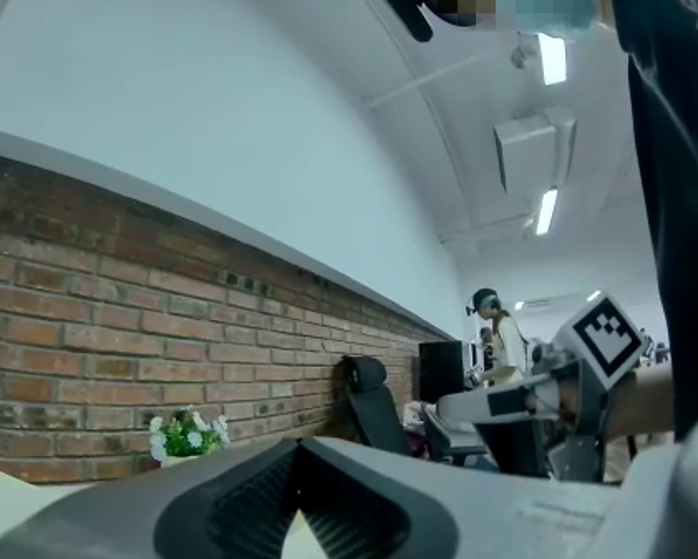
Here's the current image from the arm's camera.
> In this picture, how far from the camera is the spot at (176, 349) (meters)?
0.51
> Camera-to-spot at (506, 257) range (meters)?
4.23
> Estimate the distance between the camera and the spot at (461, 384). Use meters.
1.67
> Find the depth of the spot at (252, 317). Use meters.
0.75
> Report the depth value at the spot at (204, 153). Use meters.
0.55
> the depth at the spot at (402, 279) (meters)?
1.67
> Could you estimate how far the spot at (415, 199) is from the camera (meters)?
2.59
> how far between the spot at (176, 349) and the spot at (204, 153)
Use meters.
0.52
